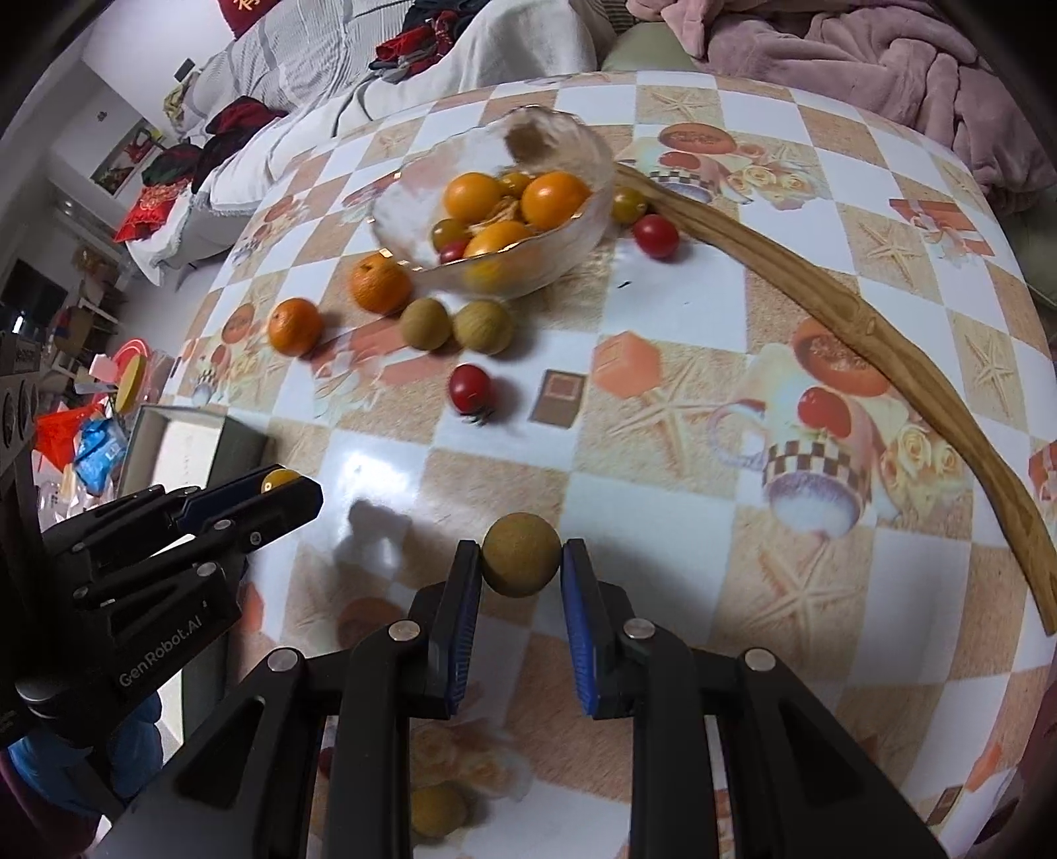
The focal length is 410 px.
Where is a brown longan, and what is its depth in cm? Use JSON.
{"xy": [520, 556], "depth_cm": 11.0}
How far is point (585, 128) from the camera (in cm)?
15.7
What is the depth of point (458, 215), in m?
0.196
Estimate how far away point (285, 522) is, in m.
0.137
